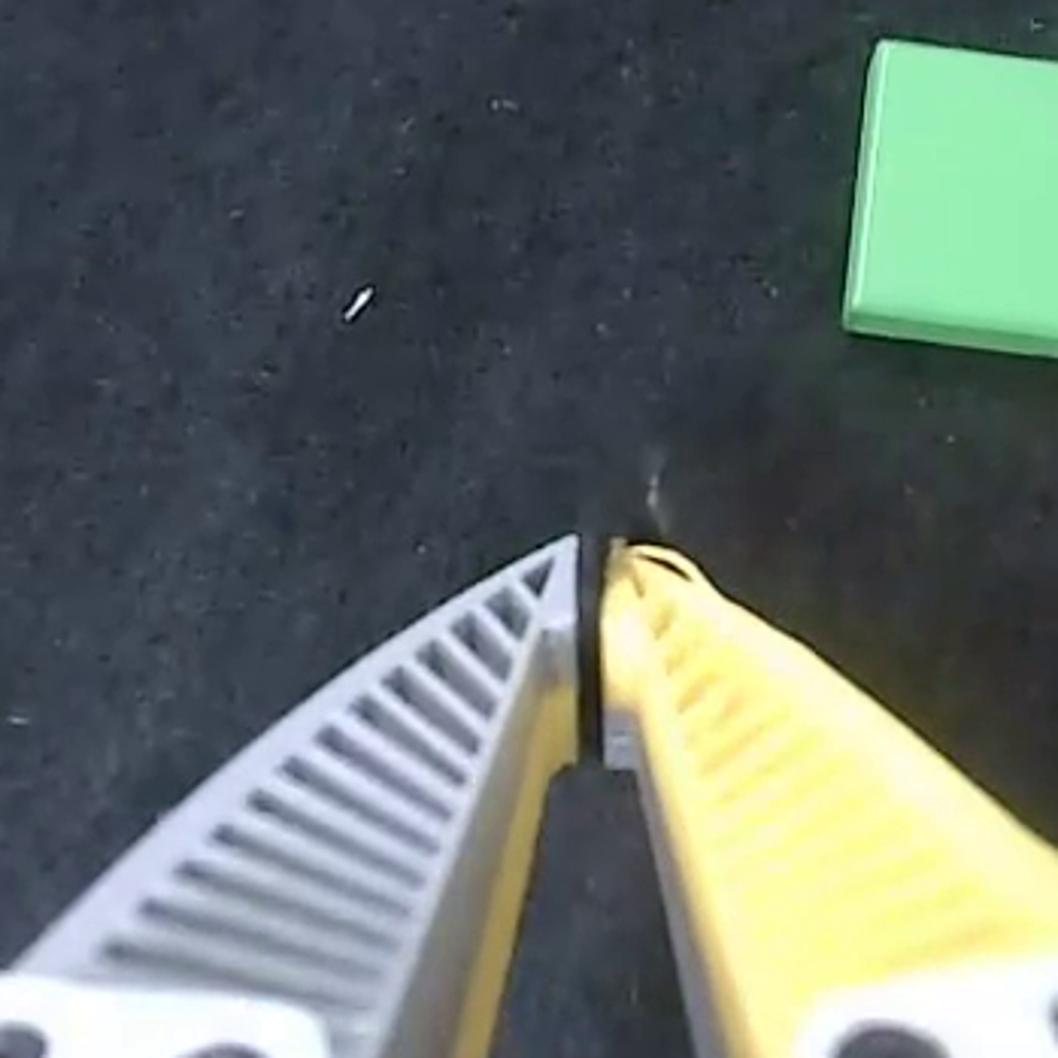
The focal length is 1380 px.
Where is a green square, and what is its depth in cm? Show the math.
Pixel: (1007, 177)
Edges: (994, 346), (1029, 60)
Span in the image = √((1029 - 994)² + (346 - 60)²) = 288 px
Real span ≈ 3.5 cm
Depth = focal length × real span / span in the image = 1380 × 3.5 / 288 = 16.8 cm
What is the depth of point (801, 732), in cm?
10.4
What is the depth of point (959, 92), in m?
0.162
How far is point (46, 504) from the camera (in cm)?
16.1
